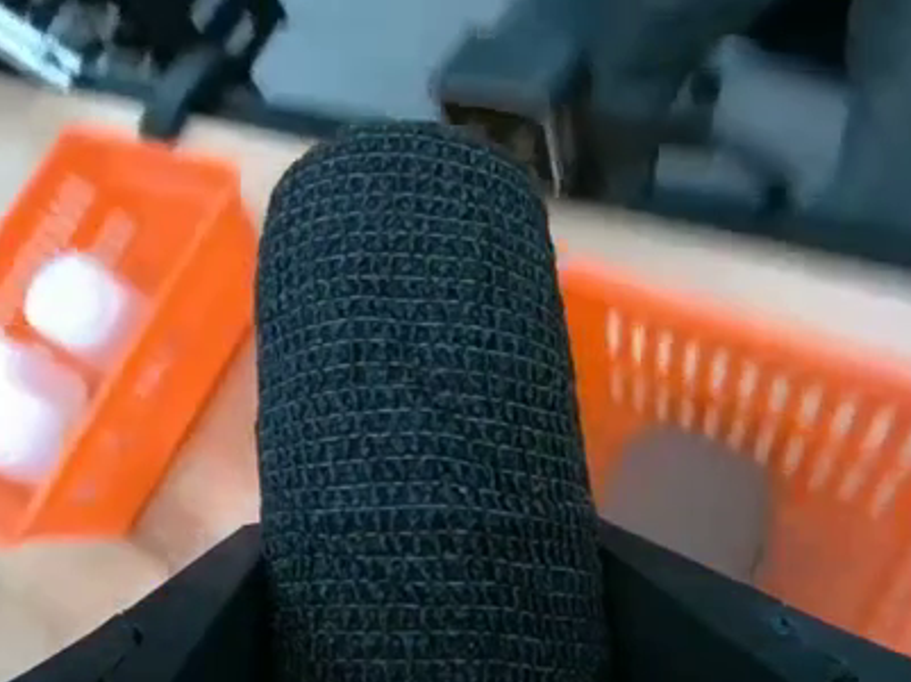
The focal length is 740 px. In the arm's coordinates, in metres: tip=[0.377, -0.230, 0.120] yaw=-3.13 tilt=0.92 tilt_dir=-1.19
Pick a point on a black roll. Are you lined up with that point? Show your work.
Black roll: at (423, 453)
Spot straight below the gripper: (423, 543)
Offset right in the picture ≈ 0.011 m
Offset up in the picture ≈ 0.001 m
Picture right, in the arm's axes = (cos(yaw), sin(yaw)) = (cos(-3.13), sin(-3.13)) = (-1.000, -0.012)
Picture up, in the arm's axes = (-sin(yaw), cos(yaw)) = (0.012, -1.000)
Move = offset right * picture right + offset up * picture up = 0.011 * (-1.000, -0.012) + 0.001 * (0.012, -1.000) = (-0.011, -0.001) m
New position = tip + move = (0.377, -0.230) + (-0.011, -0.001) = (0.366, -0.231) m
Distance to move = sqrt((-0.011)^2 + (-0.001)^2) = 0.011 m
Lined up (within 0.02 m)? 0.011 < 0.02, so yes
